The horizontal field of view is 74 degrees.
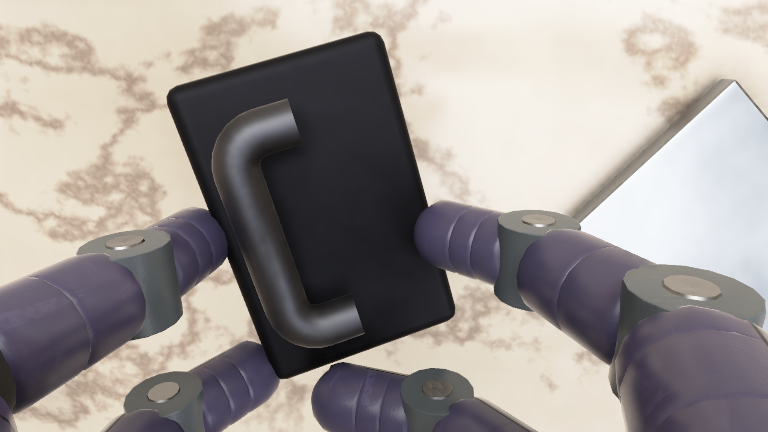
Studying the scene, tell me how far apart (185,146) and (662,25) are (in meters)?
0.239

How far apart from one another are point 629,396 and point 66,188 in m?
0.292

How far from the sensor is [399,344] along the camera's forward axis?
30.8 cm

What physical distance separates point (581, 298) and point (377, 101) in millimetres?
74

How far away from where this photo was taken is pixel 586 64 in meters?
0.259

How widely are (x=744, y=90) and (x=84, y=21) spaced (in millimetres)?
328

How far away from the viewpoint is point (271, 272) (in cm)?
13.1

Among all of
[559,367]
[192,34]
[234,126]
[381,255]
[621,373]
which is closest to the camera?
[621,373]

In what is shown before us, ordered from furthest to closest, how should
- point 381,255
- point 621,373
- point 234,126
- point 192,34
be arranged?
point 192,34
point 381,255
point 234,126
point 621,373

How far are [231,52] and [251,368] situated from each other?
0.170m

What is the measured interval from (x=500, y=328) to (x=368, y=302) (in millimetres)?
177

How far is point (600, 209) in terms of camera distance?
0.271 m

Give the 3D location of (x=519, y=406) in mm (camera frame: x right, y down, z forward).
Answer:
(86, 121, 324)

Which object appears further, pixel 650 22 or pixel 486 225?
pixel 650 22

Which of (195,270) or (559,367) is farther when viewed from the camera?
(559,367)

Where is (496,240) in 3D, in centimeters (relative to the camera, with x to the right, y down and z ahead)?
(2.7, 0.6, 12.3)

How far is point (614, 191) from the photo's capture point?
0.269m

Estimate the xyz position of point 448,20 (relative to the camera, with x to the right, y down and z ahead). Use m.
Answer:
(0.032, -0.097, 0.252)

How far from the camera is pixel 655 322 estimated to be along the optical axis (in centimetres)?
7.8

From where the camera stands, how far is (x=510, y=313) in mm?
303

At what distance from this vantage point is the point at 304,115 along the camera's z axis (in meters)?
0.136

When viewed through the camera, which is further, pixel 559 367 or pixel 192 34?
pixel 559 367

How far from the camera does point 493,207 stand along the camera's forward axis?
0.282m
